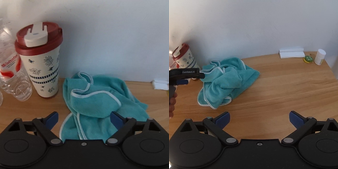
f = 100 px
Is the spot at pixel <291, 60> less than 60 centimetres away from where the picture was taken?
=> Yep.
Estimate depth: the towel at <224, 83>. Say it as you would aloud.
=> Thirty centimetres.
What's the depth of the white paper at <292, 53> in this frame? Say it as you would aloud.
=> Forty-two centimetres.
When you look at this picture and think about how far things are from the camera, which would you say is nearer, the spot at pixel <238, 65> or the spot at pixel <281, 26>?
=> The spot at pixel <281, 26>.
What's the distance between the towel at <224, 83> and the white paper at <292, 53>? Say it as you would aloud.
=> Thirty-five centimetres.
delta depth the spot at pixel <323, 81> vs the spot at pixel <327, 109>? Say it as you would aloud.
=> Seven centimetres.
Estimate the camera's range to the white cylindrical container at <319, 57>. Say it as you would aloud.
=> Thirty-four centimetres.
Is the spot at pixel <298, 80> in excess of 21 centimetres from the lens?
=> Yep.
